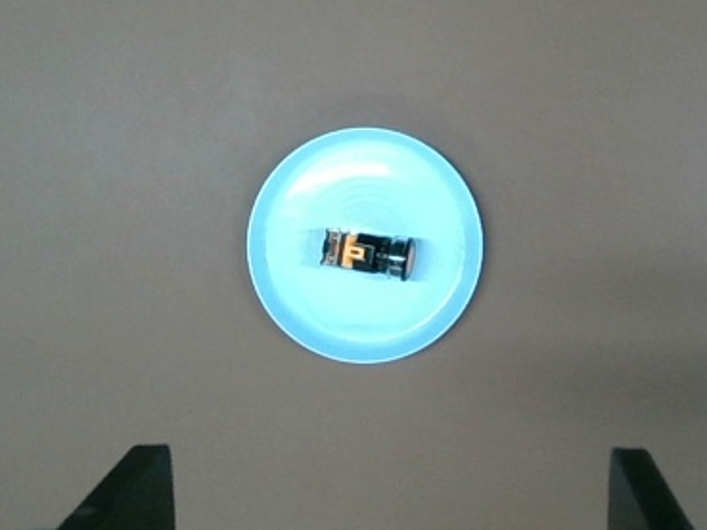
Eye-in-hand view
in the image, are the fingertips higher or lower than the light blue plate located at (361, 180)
lower
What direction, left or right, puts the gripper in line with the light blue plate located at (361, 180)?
left
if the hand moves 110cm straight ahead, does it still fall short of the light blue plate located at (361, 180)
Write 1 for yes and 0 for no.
0
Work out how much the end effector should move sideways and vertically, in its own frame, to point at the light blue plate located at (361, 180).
left: 5.2cm / up: 4.7cm
